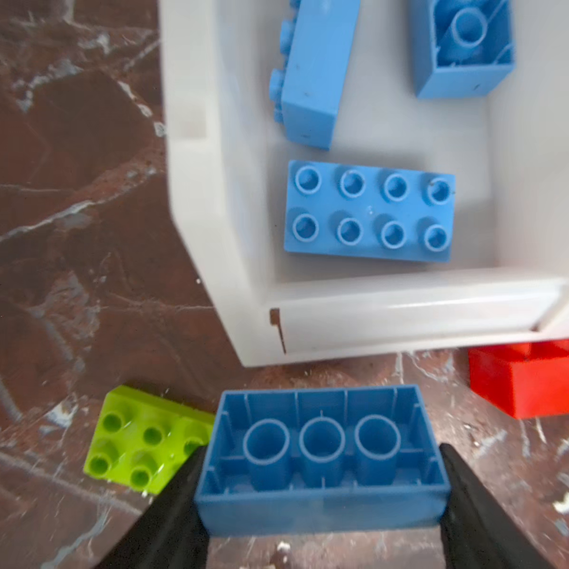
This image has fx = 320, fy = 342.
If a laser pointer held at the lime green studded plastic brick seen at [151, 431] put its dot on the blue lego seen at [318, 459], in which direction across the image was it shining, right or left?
right
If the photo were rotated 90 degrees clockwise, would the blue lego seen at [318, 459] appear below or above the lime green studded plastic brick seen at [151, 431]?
below
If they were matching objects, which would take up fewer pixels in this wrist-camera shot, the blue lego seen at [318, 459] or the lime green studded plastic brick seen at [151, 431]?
the lime green studded plastic brick
